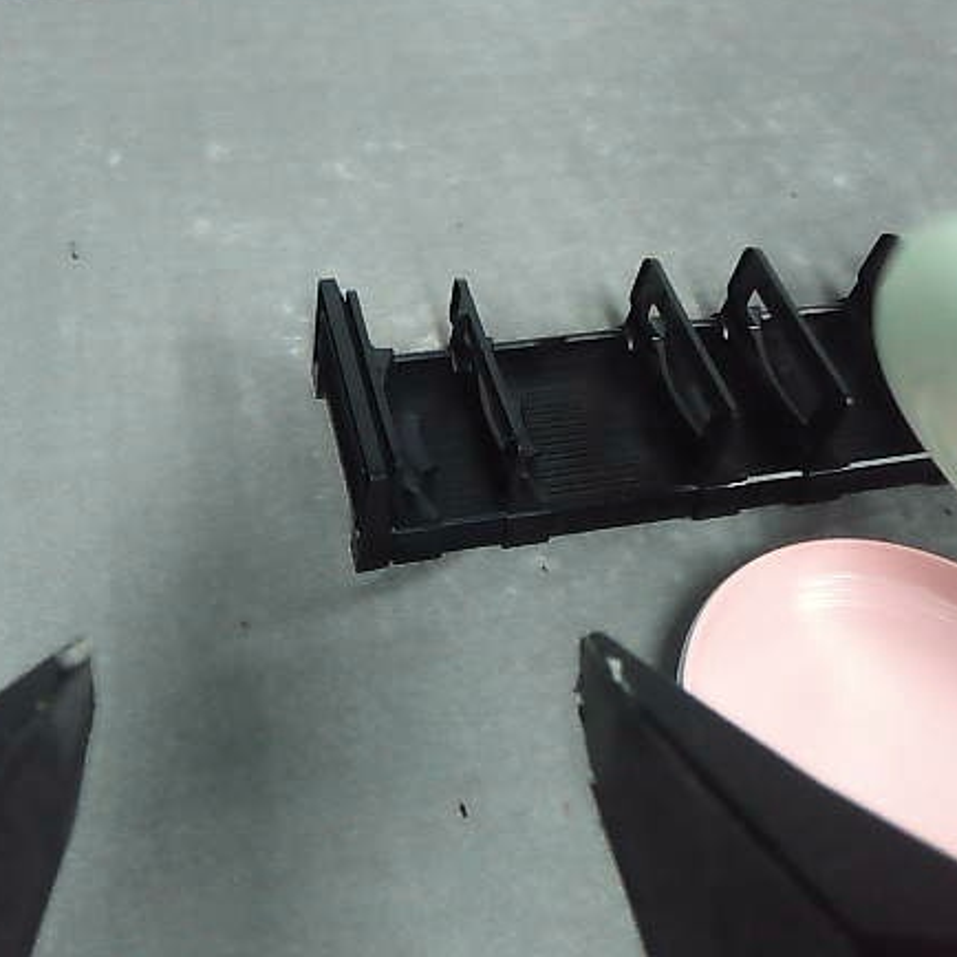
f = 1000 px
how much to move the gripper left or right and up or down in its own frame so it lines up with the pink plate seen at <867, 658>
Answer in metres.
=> right 0.237m, down 0.184m
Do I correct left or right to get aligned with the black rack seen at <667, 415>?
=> right
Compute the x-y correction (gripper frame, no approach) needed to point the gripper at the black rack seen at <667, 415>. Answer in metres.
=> right 0.168m, down 0.103m
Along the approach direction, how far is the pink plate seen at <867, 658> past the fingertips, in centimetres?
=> 28.3cm
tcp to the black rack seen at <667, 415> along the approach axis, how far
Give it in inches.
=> 15.0in
